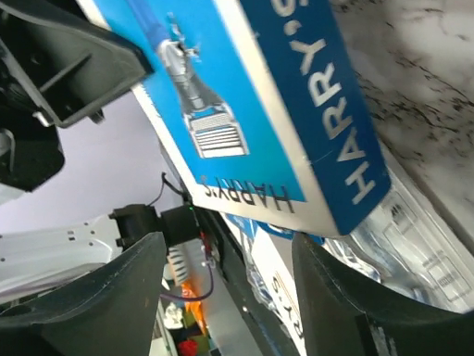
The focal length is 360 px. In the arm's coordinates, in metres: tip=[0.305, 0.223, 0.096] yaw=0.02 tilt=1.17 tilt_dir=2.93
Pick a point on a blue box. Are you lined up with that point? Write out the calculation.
Blue box: at (251, 99)
Where the gripper would land if lowered straight down: (277, 224)
Offset right in the image: about -0.008 m
Offset up in the image: about 0.055 m
Image right, in the arm's axes = (cos(yaw), sin(yaw)) = (cos(0.02), sin(0.02)) = (1.000, 0.020)
Image up, in the arm's axes = (-sin(yaw), cos(yaw)) = (-0.020, 1.000)
Move = offset right * image right + offset up * image up = -0.008 * (1.000, 0.020) + 0.055 * (-0.020, 1.000) = (-0.009, 0.055) m
Goal = tip + move = (0.305, 0.223) + (-0.009, 0.055) = (0.296, 0.278) m
Distance to move = sqrt((-0.009)^2 + 0.055^2) = 0.056 m
Lined up (within 0.02 m)? 0.056 >= 0.02, so no
